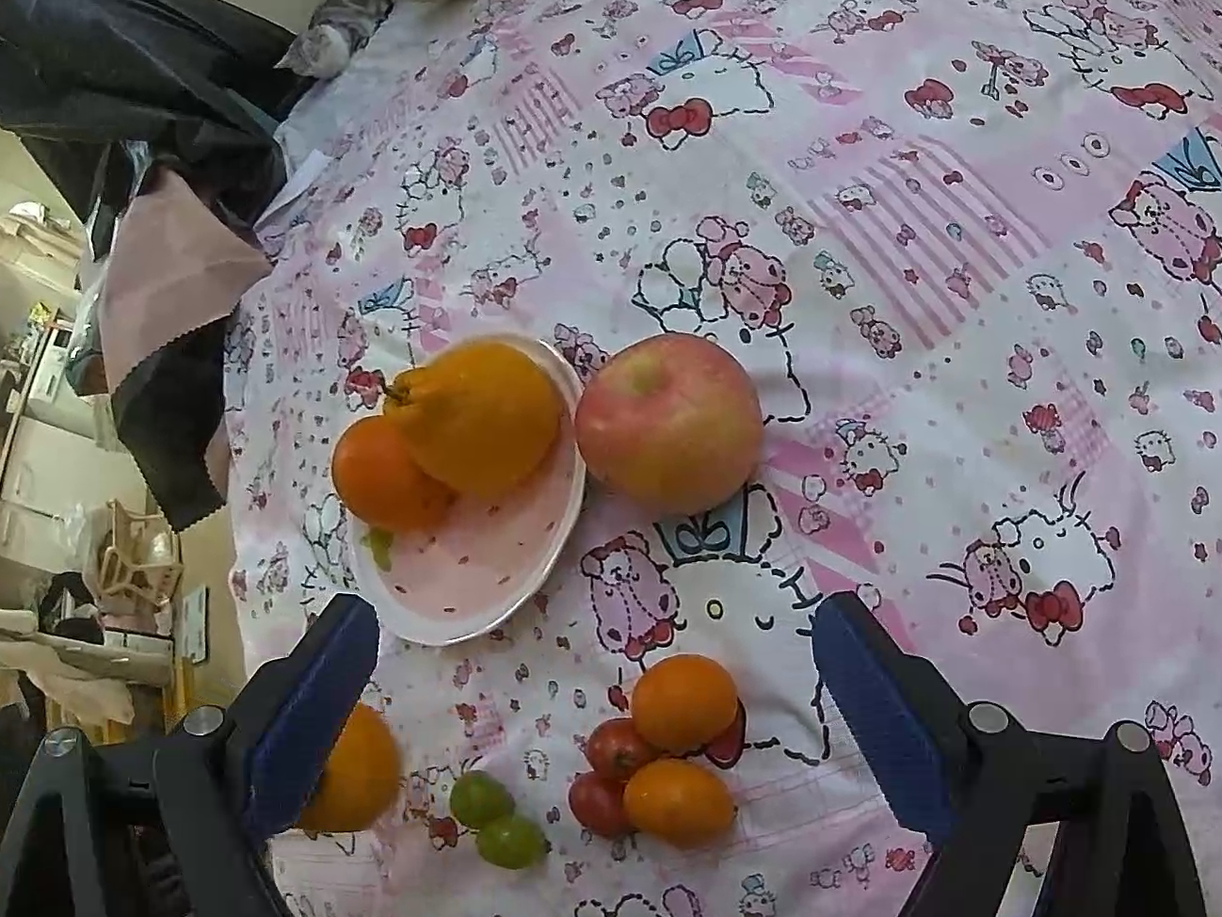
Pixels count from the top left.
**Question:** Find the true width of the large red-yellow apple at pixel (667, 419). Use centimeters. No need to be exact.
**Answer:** It measures about 8 centimeters.

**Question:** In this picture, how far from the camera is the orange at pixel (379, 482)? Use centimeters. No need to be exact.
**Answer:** Close to 33 centimeters.

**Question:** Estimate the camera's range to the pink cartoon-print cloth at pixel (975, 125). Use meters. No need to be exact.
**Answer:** Roughly 0.22 meters from the viewpoint.

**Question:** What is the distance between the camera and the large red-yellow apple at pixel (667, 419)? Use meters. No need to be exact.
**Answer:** Its depth is about 0.23 meters.

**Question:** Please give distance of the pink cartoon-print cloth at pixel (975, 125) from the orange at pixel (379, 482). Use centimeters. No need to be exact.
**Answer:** It comes to 39 centimeters.

